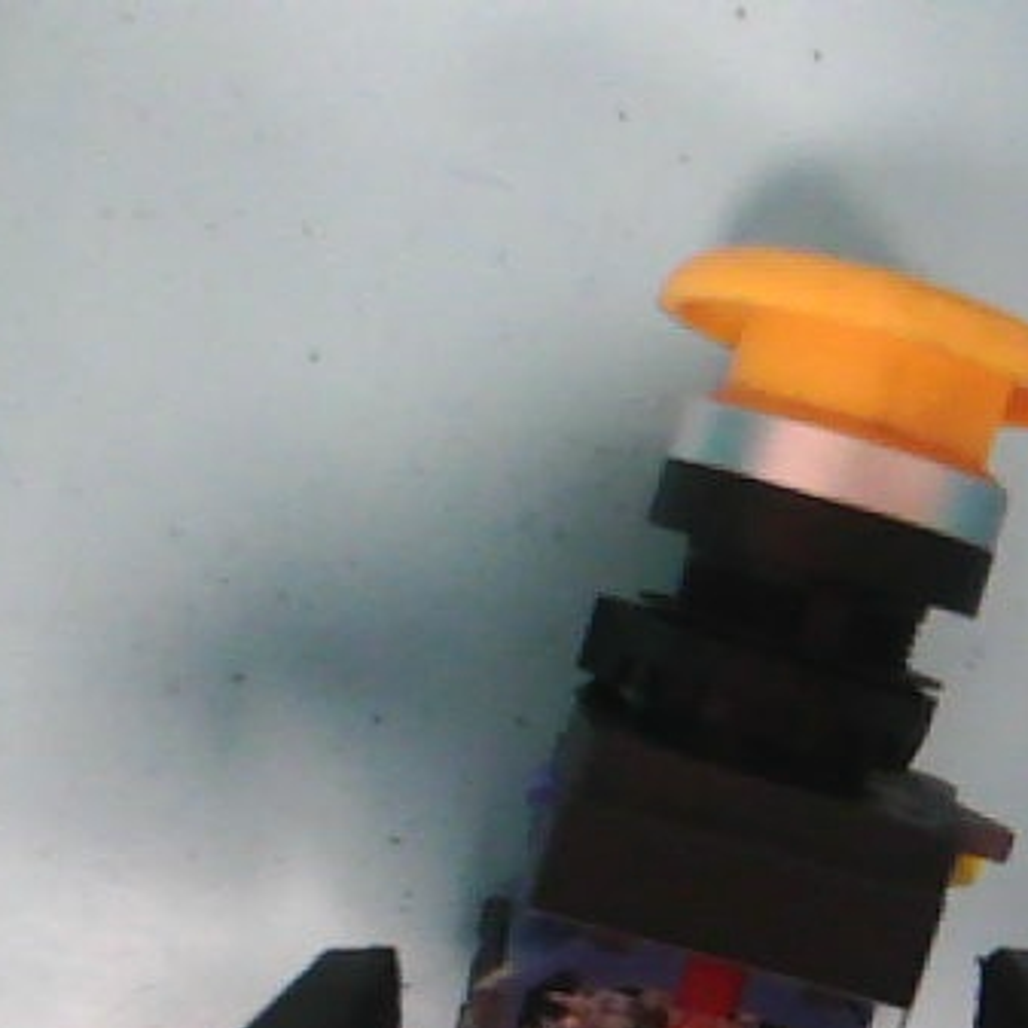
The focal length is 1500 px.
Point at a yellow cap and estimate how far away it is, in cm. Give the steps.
Pixel: (886, 358)
Endpoints: (860, 434), (905, 275)
Apparent size = sqrt((905 - 860)^2 + (434 - 275)^2) = 165 px
True size: about 1.3 cm
Depth = focal length * true size / apparent size = 1500 * 1.3 / 165 = 11.8 cm
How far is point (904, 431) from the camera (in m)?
0.121
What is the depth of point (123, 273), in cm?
14.4
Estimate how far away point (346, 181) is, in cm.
14.5
